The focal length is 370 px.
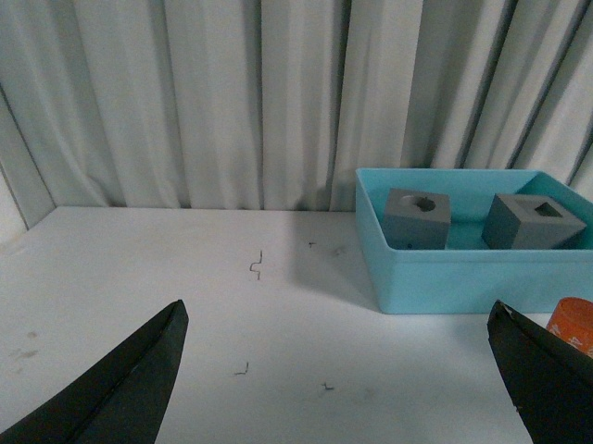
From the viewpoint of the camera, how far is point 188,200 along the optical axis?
674 mm

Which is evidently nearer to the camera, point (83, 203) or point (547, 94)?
point (547, 94)

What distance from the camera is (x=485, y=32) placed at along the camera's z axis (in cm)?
51.2

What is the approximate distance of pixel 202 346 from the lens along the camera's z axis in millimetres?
417

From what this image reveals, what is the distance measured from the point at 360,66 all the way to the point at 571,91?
1.060ft

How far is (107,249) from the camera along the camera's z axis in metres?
0.570

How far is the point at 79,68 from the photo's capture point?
54.0 cm

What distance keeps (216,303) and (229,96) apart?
305 millimetres

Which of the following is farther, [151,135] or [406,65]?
[151,135]

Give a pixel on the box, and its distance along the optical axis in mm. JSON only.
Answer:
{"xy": [446, 277], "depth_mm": 422}

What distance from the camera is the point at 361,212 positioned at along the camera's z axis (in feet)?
1.800

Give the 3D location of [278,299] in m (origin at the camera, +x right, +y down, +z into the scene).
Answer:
(-0.023, 0.094, 0.484)

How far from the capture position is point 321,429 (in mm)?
336

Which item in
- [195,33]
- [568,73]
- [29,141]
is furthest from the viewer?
[29,141]

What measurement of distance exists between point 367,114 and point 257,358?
383mm

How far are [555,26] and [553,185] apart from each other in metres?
0.229

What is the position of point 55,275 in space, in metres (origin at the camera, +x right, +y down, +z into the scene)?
(-0.340, 0.068, 0.517)

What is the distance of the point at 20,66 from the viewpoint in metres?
0.522
